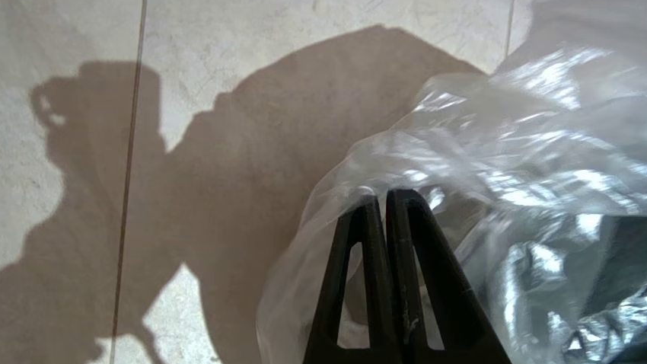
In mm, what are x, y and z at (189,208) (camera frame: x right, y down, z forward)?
(-106, 21, 393)

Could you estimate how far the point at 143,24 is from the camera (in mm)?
382

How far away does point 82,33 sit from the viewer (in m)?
0.372

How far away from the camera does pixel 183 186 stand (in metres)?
0.392

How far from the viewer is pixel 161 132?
388 mm

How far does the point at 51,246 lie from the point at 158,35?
17.7cm

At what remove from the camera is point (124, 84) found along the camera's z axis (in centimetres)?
38.1

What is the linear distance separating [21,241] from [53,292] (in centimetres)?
4.4

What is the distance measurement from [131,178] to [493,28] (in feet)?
1.101

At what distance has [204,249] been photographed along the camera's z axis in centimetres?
39.5

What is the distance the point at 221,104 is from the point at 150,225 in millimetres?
110

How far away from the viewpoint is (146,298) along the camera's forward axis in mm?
382

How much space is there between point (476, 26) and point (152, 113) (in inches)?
11.28

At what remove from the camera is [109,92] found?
0.379 meters

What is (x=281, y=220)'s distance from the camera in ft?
1.345

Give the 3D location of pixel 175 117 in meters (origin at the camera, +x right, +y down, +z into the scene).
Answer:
(-0.115, -0.049, 0.391)

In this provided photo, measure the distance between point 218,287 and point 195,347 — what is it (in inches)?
2.03

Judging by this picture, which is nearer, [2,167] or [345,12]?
[2,167]

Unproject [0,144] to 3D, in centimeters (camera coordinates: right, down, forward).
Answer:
(-23.2, -2.6, 36.1)
